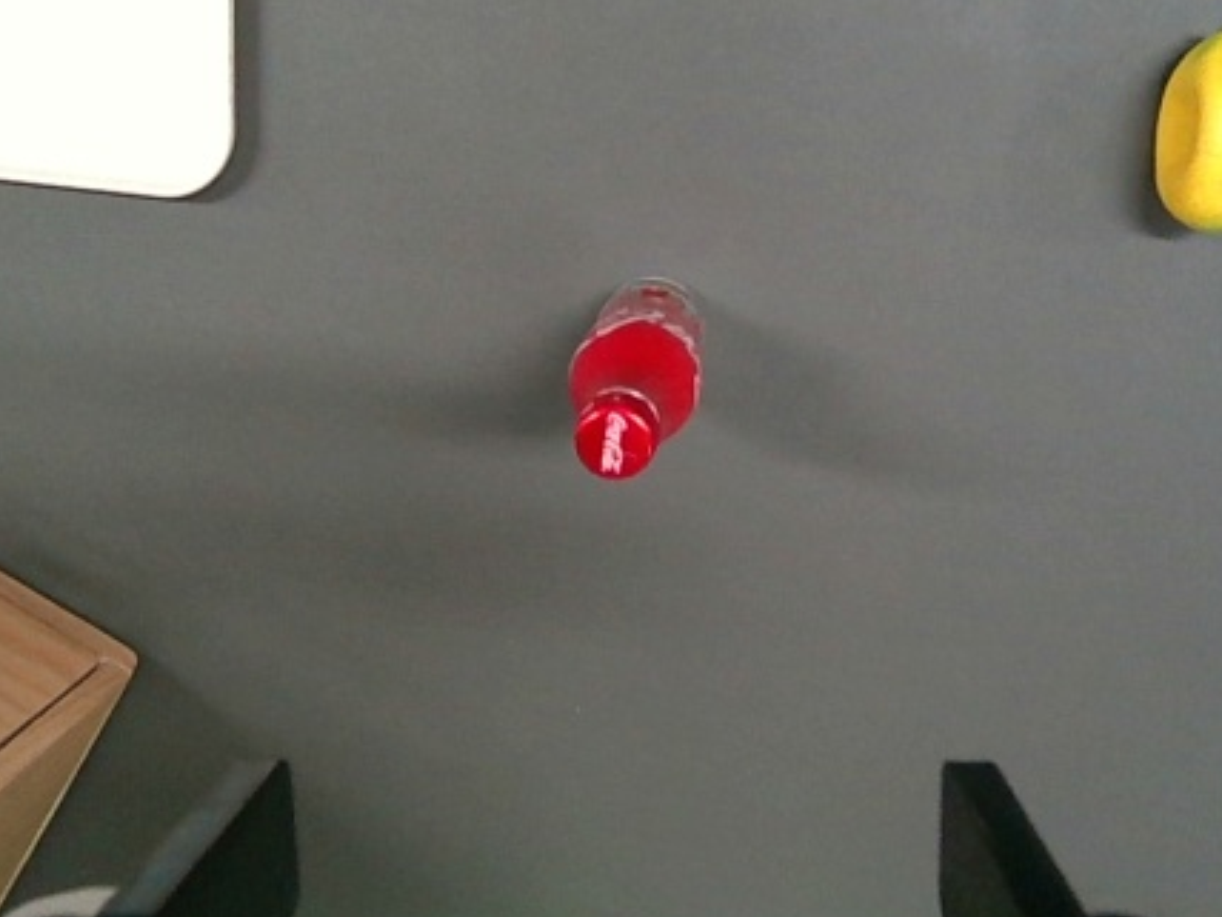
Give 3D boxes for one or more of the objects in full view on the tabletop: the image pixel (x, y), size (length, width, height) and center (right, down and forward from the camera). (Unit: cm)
- red bottle: [638, 375]; [4.3, 4.3, 18.7]; [1.5, -4.6, 45.3] cm

